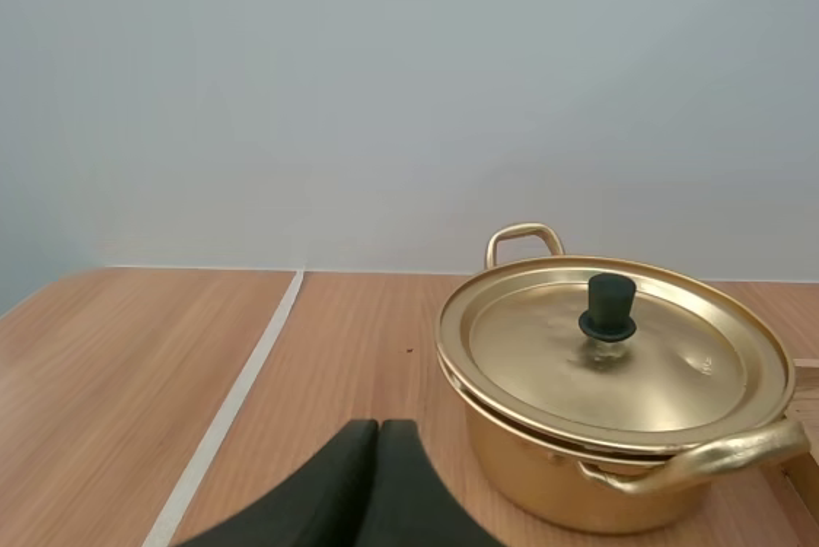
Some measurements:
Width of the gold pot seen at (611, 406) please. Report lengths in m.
0.156 m
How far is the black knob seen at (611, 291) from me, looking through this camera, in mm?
267 mm
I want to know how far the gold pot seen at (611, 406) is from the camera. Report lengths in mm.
239 mm
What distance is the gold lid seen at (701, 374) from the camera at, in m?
0.259 m
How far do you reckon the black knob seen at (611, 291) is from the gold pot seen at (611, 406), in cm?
5.7 cm
